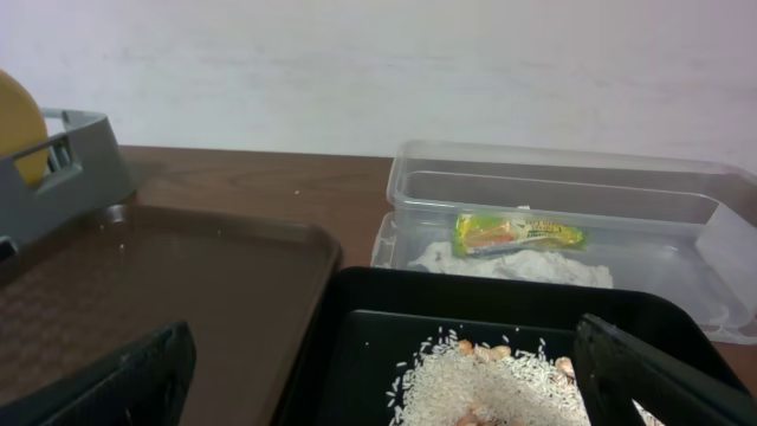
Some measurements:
The distance separating the yellow-green wrapper @ (487, 234) from the fingertips is 302 millimeters.
